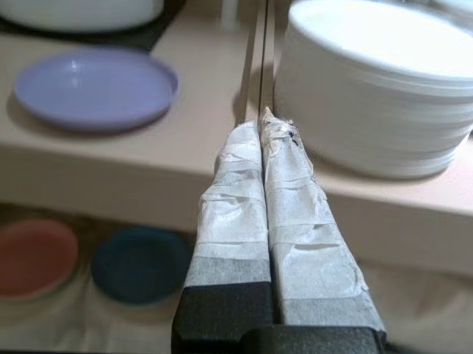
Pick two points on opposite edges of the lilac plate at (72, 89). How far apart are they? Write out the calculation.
True size: about 18.9 cm
Edges: (14, 89), (177, 89)
Size in pixels = 177 - 14 = 163 px
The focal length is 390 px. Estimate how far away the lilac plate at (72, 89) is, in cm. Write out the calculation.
Distance = focal length * true size / size in pixels = 390 * 18.9 / 163 = 45.2 cm
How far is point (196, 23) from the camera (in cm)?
73.3
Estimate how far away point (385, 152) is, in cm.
40.0
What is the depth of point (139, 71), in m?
0.54
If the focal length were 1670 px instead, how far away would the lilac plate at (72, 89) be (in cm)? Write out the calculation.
Distance = focal length * true size / size in pixels = 1670 * 18.9 / 163 = 193.6 cm
